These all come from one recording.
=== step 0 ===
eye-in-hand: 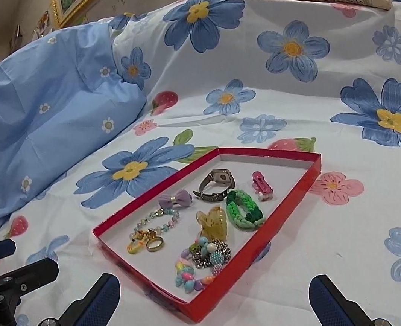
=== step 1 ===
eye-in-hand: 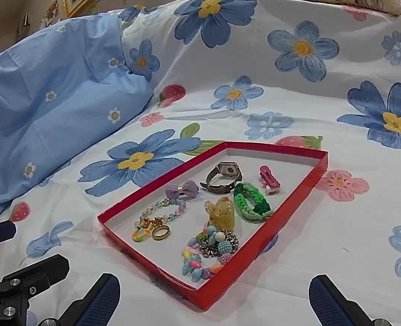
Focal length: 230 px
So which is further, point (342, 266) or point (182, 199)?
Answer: Point (182, 199).
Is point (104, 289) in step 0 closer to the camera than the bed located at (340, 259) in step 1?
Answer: Yes.
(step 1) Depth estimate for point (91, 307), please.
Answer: 7 cm.
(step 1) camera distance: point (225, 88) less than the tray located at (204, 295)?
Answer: No.
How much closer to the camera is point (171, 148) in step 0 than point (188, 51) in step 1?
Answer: 13 cm.
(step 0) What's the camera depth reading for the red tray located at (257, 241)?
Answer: 20 cm.
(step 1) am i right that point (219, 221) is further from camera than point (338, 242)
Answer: Yes.
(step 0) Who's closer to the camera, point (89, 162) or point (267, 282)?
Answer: Point (267, 282).
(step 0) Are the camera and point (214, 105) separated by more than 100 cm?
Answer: No.
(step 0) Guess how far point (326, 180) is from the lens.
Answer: 29 cm.
